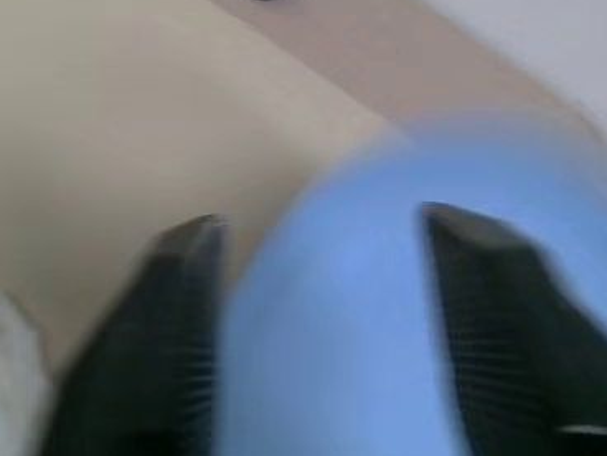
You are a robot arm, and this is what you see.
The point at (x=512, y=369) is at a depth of 3 inches.
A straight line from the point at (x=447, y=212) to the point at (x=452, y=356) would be 1 inch long.
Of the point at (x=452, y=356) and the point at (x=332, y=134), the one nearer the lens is the point at (x=452, y=356).
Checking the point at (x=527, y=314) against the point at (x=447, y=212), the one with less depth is the point at (x=527, y=314).
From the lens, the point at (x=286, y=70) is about 14 inches away.
